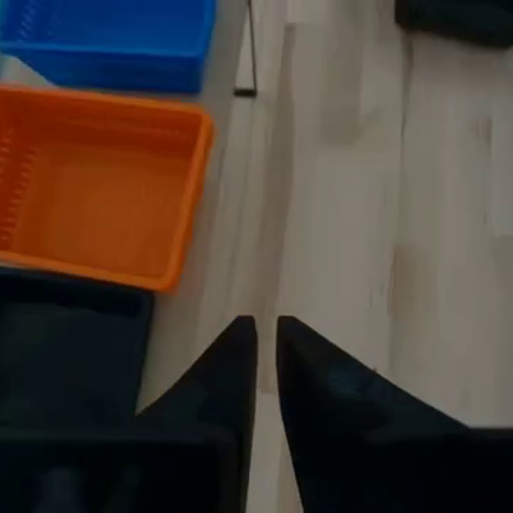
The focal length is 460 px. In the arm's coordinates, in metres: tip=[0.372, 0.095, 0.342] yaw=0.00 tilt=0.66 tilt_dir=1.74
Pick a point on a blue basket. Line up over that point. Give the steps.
Blue basket: at (99, 27)
Going straight down, the gripper lands at: (290, 388)
Error right in the picture ≈ -0.141 m
Error up in the picture ≈ 0.279 m
Picture right, in the arm's axes = (cos(yaw), sin(yaw)) = (cos(0.00), sin(0.00)) = (1.000, 0.000)
Picture up, in the arm's axes = (-sin(yaw), cos(yaw)) = (0.000, 1.000)
Move = error right × picture right + error up × picture up = -0.141 × (1.000, 0.000) + 0.279 × (0.000, 1.000) = (-0.141, 0.279) m
Target = tip + move = (0.372, 0.095) + (-0.141, 0.279) = (0.231, 0.374) m
Distance to move = √((-0.141)² + 0.279²) = 0.313 m
Lined up already (within 0.02 m)? 0.313 ≥ 0.02, so no
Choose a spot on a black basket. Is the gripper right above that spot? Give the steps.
Black basket: at (19, 349)
Going straight down, the gripper lands at: (290, 388)
Error right in the picture ≈ -0.196 m
Error up in the picture ≈ 0.023 m
Picture right, in the arm's axes = (cos(yaw), sin(yaw)) = (cos(0.00), sin(0.00)) = (1.000, 0.000)
Picture up, in the arm's axes = (-sin(yaw), cos(yaw)) = (0.000, 1.000)
Move = error right × picture right + error up × picture up = -0.196 × (1.000, 0.000) + 0.023 × (0.000, 1.000) = (-0.196, 0.023) m
Target = tip + move = (0.372, 0.095) + (-0.196, 0.023) = (0.176, 0.118) m
Distance to move = √((-0.196)² + 0.023²) = 0.197 m
Lined up (within 0.02 m)? 0.197 ≥ 0.02, so no
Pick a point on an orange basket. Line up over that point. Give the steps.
Orange basket: at (76, 190)
Going straight down, the gripper lands at: (290, 388)
Error right in the picture ≈ -0.146 m
Error up in the picture ≈ 0.133 m
Picture right, in the arm's axes = (cos(yaw), sin(yaw)) = (cos(0.00), sin(0.00)) = (1.000, 0.000)
Picture up, in the arm's axes = (-sin(yaw), cos(yaw)) = (0.000, 1.000)
Move = error right × picture right + error up × picture up = -0.146 × (1.000, 0.000) + 0.133 × (0.000, 1.000) = (-0.146, 0.133) m
Target = tip + move = (0.372, 0.095) + (-0.146, 0.133) = (0.226, 0.228) m
Distance to move = √((-0.146)² + 0.133²) = 0.197 m
Lined up already (within 0.02 m)? 0.197 ≥ 0.02, so no
